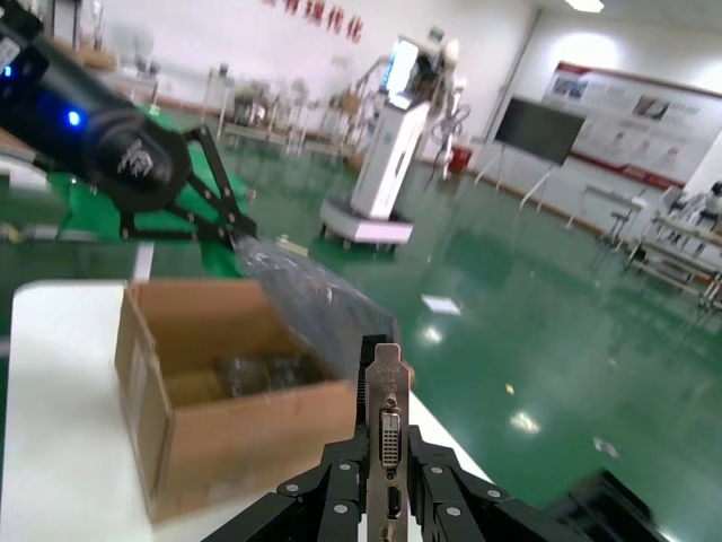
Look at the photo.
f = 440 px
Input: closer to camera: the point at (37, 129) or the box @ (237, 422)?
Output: point at (37, 129)
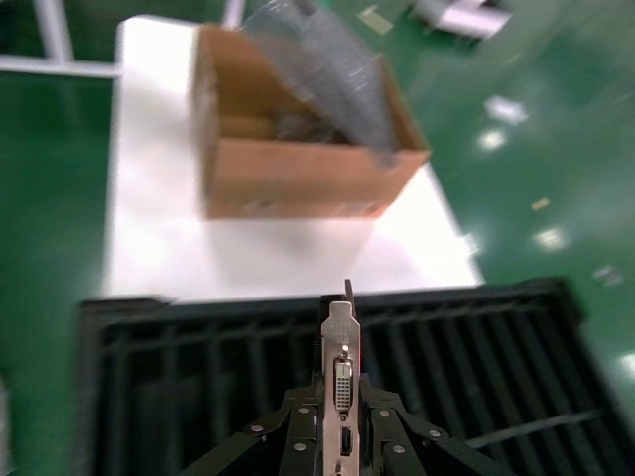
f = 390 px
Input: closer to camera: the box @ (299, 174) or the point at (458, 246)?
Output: box @ (299, 174)
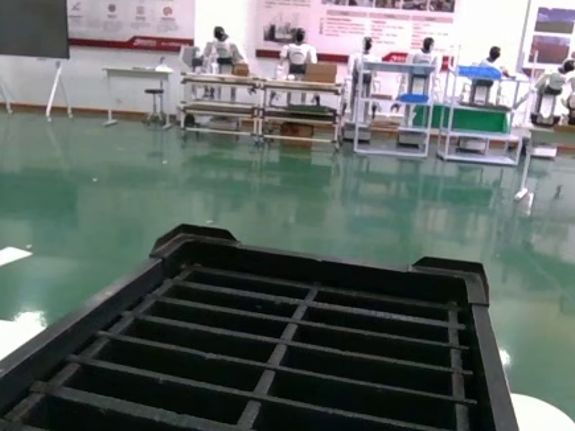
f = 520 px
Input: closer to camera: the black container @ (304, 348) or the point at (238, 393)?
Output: point at (238, 393)
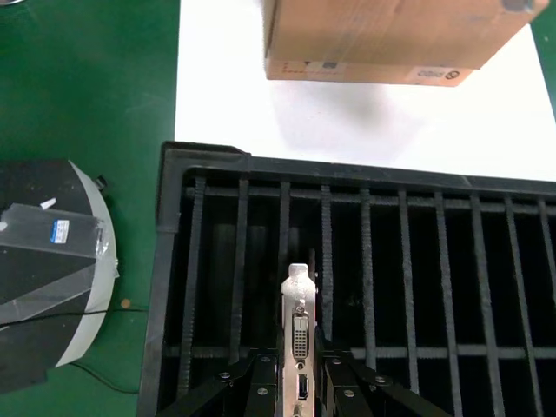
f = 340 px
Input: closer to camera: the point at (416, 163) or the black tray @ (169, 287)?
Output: black tray @ (169, 287)
